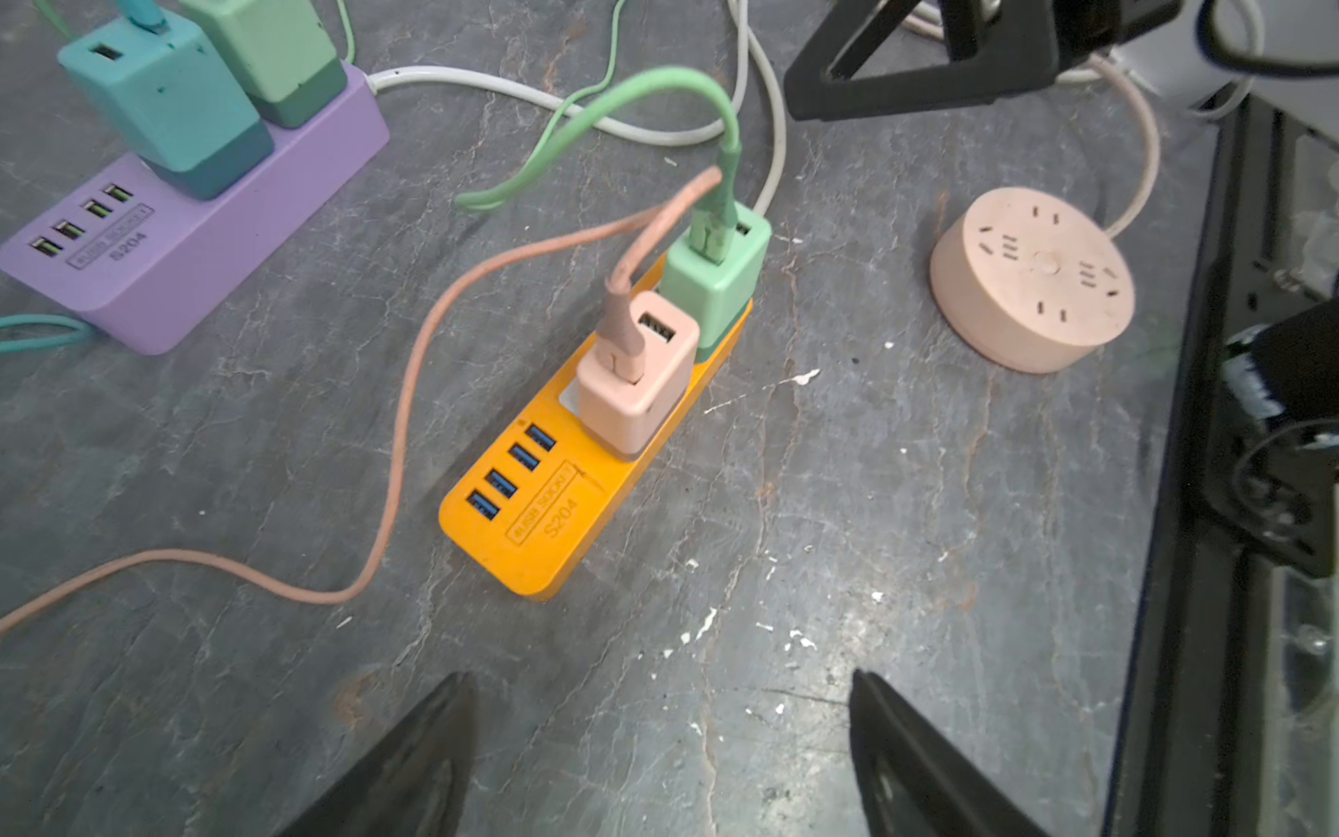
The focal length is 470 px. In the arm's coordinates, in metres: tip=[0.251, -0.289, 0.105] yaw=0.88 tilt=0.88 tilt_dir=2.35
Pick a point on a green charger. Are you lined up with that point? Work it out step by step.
Green charger: at (267, 36)
Where the gripper would land if it went straight down: (627, 669)
Error right in the image: about -0.159 m
Error up in the image: about 0.223 m
Image right, in the arm's axes = (cos(yaw), sin(yaw)) = (cos(0.88), sin(0.88)) = (0.637, 0.771)
Image up, in the arm's axes = (-sin(yaw), cos(yaw)) = (-0.771, 0.637)
Move = error right * image right + error up * image up = -0.159 * (0.637, 0.771) + 0.223 * (-0.771, 0.637) = (-0.273, 0.019) m
New position = tip + move = (0.251, -0.289) + (-0.273, 0.019) = (-0.022, -0.270) m
Distance to move = sqrt((-0.273)^2 + 0.019^2) = 0.274 m
Lined up (within 0.02 m)? 0.274 >= 0.02, so no
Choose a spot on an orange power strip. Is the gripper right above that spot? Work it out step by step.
Orange power strip: at (527, 510)
Where the gripper would land if it went straight down: (627, 669)
Error right in the image: about -0.041 m
Error up in the image: about 0.051 m
Image right, in the arm's axes = (cos(yaw), sin(yaw)) = (cos(0.88), sin(0.88)) = (0.637, 0.771)
Image up, in the arm's axes = (-sin(yaw), cos(yaw)) = (-0.771, 0.637)
Move = error right * image right + error up * image up = -0.041 * (0.637, 0.771) + 0.051 * (-0.771, 0.637) = (-0.065, 0.001) m
New position = tip + move = (0.251, -0.289) + (-0.065, 0.001) = (0.186, -0.288) m
Distance to move = sqrt((-0.065)^2 + 0.001^2) = 0.065 m
Lined up (within 0.02 m)? 0.065 >= 0.02, so no
